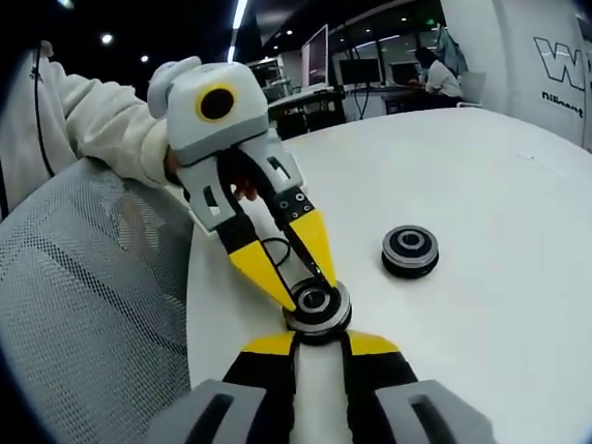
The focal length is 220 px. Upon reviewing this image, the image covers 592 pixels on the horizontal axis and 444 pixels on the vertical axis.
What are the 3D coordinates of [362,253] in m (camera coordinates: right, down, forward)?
(0.053, 0.025, 0.168)

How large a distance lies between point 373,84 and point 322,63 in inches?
85.58

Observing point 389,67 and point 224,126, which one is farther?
point 389,67

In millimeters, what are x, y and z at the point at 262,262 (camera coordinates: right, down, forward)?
(-19, 22, 118)

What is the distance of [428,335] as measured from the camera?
0.097 m

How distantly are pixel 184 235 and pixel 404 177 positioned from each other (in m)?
0.310

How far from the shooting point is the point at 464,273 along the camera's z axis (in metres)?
0.120

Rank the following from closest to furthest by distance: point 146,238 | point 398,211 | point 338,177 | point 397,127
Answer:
1. point 398,211
2. point 146,238
3. point 338,177
4. point 397,127

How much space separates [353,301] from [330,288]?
0.083 feet

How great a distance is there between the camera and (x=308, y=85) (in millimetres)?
757

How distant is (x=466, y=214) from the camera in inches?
6.55

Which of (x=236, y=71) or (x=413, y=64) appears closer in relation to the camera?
(x=236, y=71)

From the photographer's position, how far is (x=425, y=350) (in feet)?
0.299

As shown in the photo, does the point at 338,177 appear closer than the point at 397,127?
Yes

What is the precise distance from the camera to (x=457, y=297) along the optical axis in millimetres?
109

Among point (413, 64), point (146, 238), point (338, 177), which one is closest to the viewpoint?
point (146, 238)

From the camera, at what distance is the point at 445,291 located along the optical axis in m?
0.116

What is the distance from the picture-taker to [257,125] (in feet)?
0.497

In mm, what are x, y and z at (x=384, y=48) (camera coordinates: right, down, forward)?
(1486, -3141, 2757)

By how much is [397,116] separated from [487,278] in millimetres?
632

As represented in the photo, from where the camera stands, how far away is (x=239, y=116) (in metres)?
0.135

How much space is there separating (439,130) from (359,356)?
1.712ft

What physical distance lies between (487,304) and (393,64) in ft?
12.217
